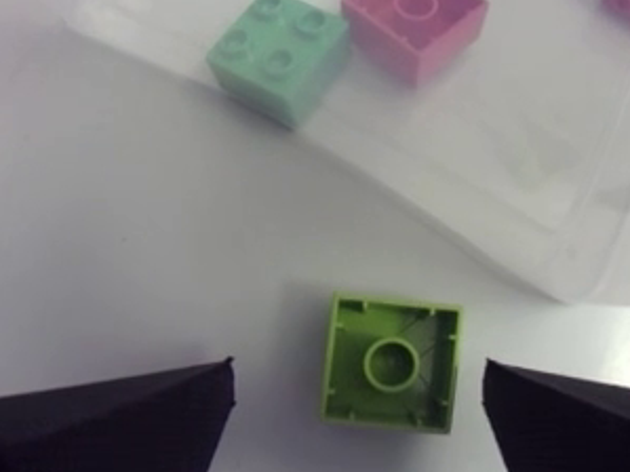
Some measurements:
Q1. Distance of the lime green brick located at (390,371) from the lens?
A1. 4.5 inches

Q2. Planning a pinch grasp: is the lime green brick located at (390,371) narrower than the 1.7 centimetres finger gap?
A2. No

